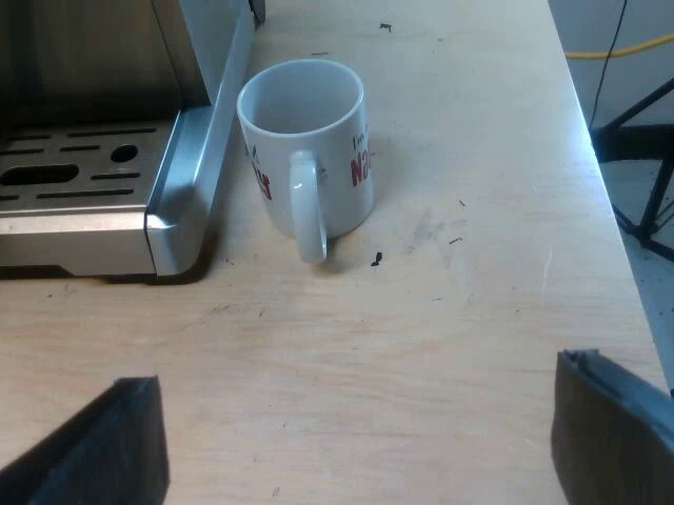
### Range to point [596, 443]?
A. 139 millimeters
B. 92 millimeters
B. 92 millimeters

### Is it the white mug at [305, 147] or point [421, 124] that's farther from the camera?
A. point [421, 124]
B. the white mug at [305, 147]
A. point [421, 124]

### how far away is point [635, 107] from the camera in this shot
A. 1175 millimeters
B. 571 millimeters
A. 1175 millimeters

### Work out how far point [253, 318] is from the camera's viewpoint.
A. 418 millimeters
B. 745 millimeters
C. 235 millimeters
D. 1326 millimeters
A. 418 millimeters

